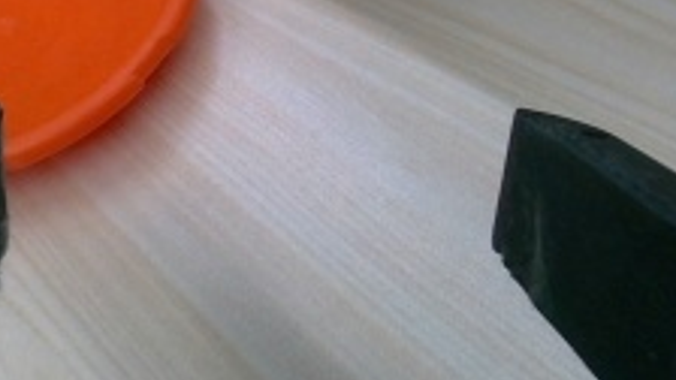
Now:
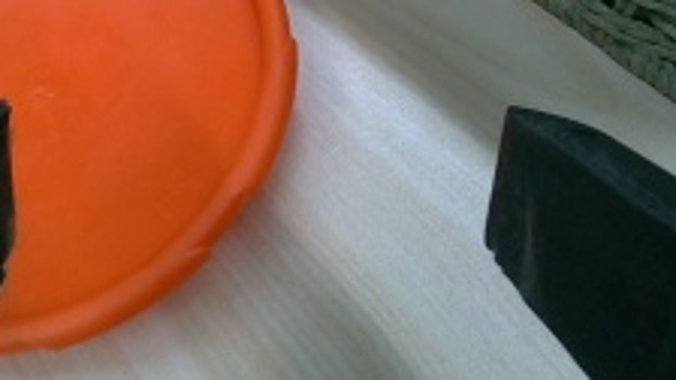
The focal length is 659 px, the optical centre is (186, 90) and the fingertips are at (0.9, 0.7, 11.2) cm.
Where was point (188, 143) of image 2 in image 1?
[123, 27]
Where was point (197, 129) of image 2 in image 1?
[129, 19]
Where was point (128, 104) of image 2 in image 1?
[75, 16]
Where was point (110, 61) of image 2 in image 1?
out of view
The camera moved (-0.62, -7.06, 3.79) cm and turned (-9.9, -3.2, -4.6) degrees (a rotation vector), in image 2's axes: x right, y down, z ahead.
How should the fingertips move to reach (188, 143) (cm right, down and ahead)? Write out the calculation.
In image 1: (123, 27)
Lens distortion: small
Without the rotation = (123, 27) rotated by (9.9, 3.2, 4.6) degrees = (169, -94)
Parallax in y = -94 − 143 = -237 px
Pixels from centre = -94 − 90 = -184 px
Depth = (focal length × move down − pixels from centre × move ahead) ÷ parallax = (659 × (-7.06) − (-184) × 3.79) ÷ (-237) = (-4652.54 − (-697.36)) ÷ (-237) = -3955.18 ÷ (-237) = 16.7 cm
Right of the camera = (x − centre x) × depth ÷ focal length = (188 − 186) × 16.7 ÷ 659 = 0.1 cm
Down from the camera = (y − centre y) × depth ÷ focal length = (143 − 90) × 16.7 ÷ 659 = 1.3 cm
Offset = (right, down, depth) − fingertips = (0.1, 1.3, 16.7) − (0.9, 0.7, 11.2) = (-0.8, 0.6, 5.5) cm
If I closed now, would that point be between the fingertips? no
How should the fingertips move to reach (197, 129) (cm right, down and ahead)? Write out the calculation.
In image 1: (129, 19)
Lens distortion: small
Without the rotation = (129, 19) rotated by (9.9, 3.2, 4.6) degrees = (175, -102)
Parallax in y = -102 − 129 = -231 px
Pixels from centre = -102 − 90 = -192 px
Depth = (focal length × move down − pixels from centre × move ahead) ÷ parallax = (659 × (-7.06) − (-192) × 3.79) ÷ (-231) = (-4652.54 − (-727.68)) ÷ (-231) = -3924.86 ÷ (-231) = 17.0 cm
Right of the camera = (x − centre x) × depth ÷ focal length = (197 − 186) × 17.0 ÷ 659 = 0.3 cm
Down from the camera = (y − centre y) × depth ÷ focal length = (129 − 90) × 17.0 ÷ 659 = 1.0 cm
Offset = (right, down, depth) − fingertips = (0.3, 1.0, 17.0) − (0.9, 0.7, 11.2) = (-0.6, 0.3, 5.8) cm
If I closed now, would that point be between the fingertips? no
